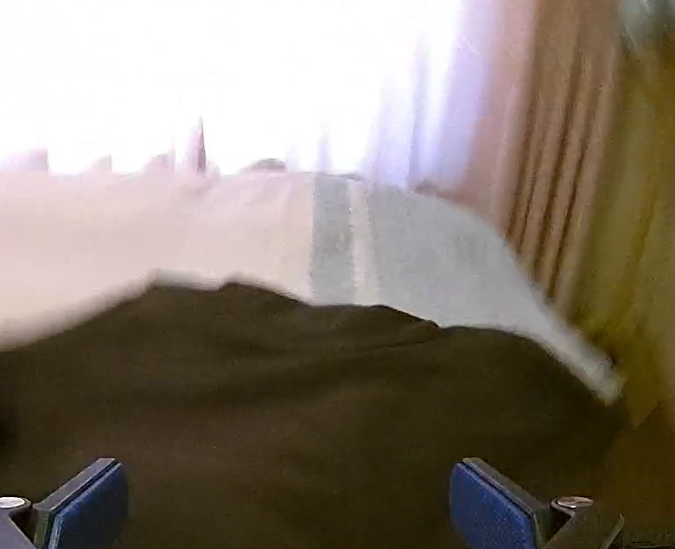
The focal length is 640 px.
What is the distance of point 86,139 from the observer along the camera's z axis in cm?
178.3

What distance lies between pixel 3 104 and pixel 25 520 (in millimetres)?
1980

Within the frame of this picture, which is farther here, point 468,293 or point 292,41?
point 292,41

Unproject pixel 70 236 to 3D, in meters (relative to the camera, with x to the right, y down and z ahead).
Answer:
(-0.438, -0.068, 1.004)

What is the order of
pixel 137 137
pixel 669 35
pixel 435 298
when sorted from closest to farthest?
pixel 435 298 → pixel 669 35 → pixel 137 137

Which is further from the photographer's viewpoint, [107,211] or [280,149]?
[280,149]

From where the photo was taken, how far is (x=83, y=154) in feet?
5.916

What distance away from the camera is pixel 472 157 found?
1785 millimetres

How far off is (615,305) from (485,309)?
46.49 inches

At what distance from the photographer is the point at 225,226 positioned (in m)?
1.066

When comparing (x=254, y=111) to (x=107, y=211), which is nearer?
(x=107, y=211)

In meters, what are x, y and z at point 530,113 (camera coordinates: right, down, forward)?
(0.518, -0.435, 1.654)

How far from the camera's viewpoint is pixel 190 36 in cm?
165.5

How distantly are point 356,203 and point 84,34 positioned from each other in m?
1.020

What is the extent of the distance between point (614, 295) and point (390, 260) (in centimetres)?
116.6

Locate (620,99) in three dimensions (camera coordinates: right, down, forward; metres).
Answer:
(0.778, -0.488, 1.621)

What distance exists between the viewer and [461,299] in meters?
0.936

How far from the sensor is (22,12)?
160.6cm

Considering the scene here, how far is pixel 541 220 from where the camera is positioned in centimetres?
178.5

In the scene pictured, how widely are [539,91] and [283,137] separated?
712 mm

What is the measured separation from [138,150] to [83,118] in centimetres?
19.4

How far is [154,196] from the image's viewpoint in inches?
45.82

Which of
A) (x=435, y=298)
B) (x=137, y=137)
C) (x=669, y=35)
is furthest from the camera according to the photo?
(x=137, y=137)
